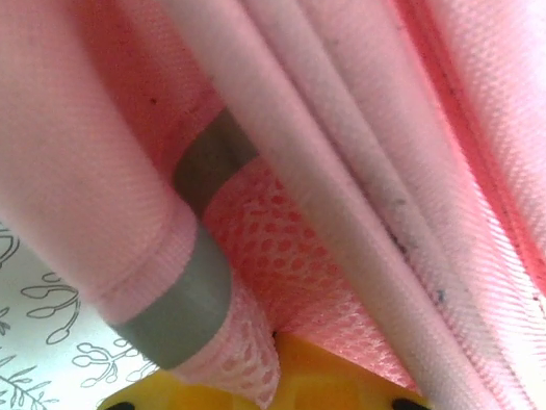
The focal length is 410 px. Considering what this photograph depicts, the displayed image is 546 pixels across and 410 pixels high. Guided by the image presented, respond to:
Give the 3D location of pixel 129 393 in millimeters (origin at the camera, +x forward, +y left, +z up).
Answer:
(65, 23, -31)

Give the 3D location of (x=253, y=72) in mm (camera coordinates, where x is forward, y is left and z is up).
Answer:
(61, 3, 20)

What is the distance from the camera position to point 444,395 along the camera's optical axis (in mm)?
75

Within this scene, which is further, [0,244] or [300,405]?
[0,244]

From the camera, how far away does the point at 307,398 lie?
2.64 inches

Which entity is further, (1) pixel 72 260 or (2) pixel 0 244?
(2) pixel 0 244

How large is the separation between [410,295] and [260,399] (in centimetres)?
3.0

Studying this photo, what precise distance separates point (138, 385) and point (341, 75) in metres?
0.061

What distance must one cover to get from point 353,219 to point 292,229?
0.50 inches

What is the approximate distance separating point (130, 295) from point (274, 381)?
28 millimetres

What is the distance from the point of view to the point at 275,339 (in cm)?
8.1

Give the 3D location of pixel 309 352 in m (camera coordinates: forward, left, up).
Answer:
(0.080, -0.007, -0.029)

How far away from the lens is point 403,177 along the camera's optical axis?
0.231 feet

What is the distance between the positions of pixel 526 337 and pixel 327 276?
0.045m

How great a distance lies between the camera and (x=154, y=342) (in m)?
0.057

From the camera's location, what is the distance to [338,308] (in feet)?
0.256

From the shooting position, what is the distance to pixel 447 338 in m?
0.074

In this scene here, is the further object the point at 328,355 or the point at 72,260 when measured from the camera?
the point at 328,355

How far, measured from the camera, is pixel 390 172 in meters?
0.069

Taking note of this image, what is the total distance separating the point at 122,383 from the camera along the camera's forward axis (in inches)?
4.32
